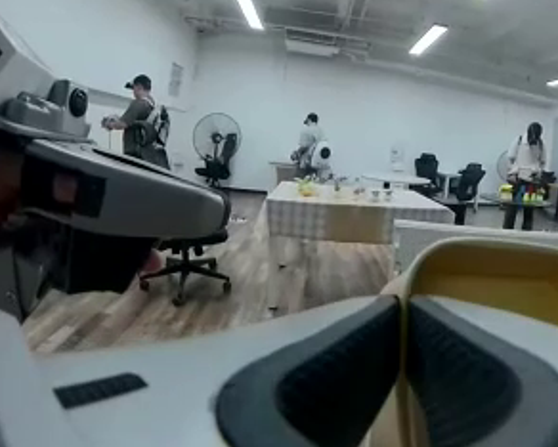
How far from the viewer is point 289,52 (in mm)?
4541

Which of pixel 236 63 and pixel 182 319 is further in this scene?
pixel 236 63

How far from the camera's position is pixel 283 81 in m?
4.673

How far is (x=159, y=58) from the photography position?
3.977m

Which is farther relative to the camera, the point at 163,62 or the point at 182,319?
the point at 163,62

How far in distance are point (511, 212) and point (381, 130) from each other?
108.46 inches

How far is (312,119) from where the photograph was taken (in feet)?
13.406

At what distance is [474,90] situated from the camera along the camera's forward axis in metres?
4.062

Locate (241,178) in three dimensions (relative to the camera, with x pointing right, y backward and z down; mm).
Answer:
(-650, -5156, -746)

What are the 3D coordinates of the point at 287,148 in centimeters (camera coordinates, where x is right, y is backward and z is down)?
(10.5, -491.5, -126.0)

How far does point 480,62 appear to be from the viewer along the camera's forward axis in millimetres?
3884

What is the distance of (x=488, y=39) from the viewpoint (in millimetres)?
3402

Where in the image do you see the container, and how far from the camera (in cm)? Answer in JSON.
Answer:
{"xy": [520, 287], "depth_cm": 12.2}

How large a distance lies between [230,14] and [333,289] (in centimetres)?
454.3

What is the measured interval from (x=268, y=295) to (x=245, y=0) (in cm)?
320.7

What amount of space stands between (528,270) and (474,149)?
18.355ft

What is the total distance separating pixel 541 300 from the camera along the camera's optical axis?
11.8cm

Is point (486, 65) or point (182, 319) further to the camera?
point (486, 65)
